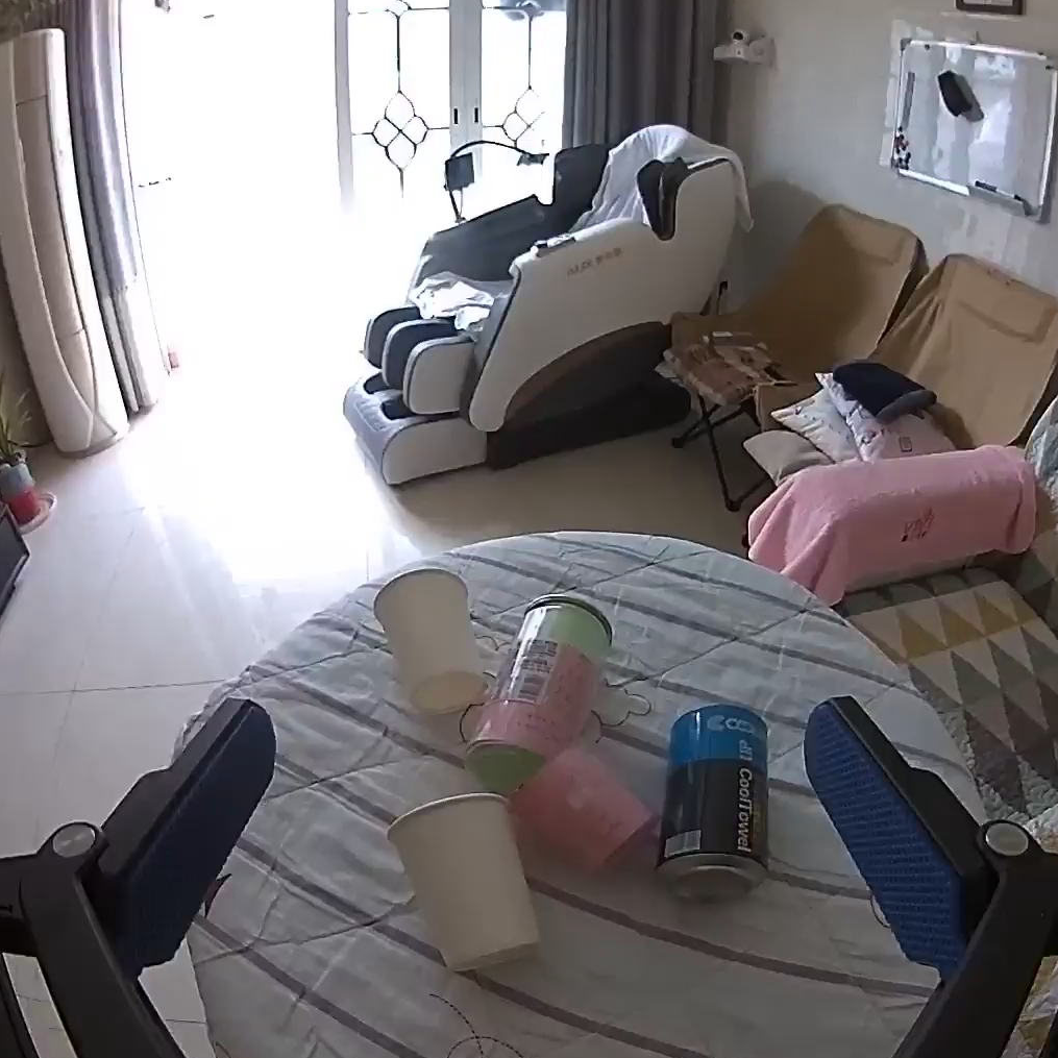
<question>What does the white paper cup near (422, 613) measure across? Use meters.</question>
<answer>0.057 m</answer>
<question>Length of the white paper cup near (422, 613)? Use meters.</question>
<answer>0.104 m</answer>
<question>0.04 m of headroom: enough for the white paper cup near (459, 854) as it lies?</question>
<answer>no</answer>
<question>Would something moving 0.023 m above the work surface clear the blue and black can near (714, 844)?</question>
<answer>no</answer>
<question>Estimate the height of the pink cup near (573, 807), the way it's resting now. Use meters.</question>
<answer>0.055 m</answer>
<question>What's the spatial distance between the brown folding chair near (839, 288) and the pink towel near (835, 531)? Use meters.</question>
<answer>1.214 m</answer>
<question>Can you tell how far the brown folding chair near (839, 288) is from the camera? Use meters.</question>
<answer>1.745 m</answer>
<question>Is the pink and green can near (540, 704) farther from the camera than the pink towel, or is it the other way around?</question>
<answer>the pink towel</answer>
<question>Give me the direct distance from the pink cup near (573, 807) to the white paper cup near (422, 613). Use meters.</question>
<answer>0.175 m</answer>
